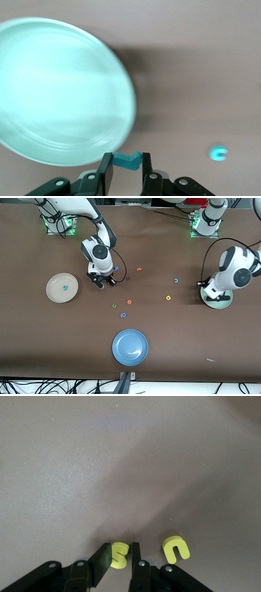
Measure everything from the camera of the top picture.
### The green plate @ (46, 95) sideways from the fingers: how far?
For the green plate @ (46, 95): 112 mm left.

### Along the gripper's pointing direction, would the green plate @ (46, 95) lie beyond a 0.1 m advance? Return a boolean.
false

